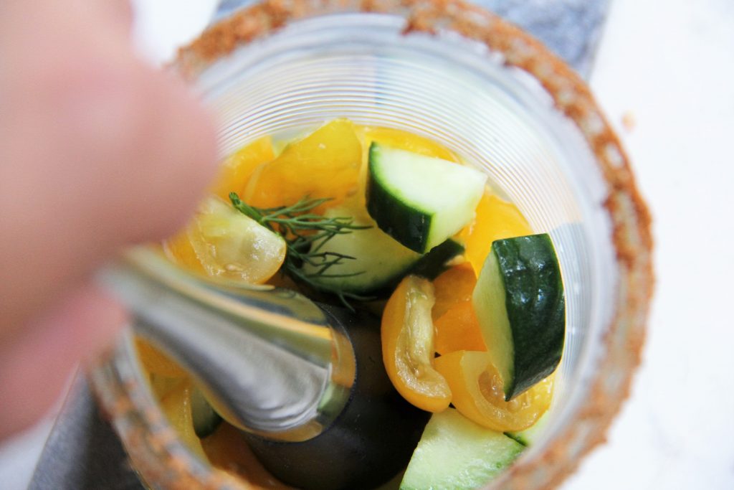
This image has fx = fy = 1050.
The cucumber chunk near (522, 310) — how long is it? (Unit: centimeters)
Around 2.7 centimeters.
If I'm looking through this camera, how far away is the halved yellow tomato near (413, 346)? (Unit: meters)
Around 0.191 meters.
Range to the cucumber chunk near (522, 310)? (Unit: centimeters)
Around 17.9 centimeters.
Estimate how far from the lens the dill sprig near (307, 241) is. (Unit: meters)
Around 0.200 meters.
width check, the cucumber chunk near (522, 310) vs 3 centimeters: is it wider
No.
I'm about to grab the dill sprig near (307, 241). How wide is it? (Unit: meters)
Around 0.016 meters.
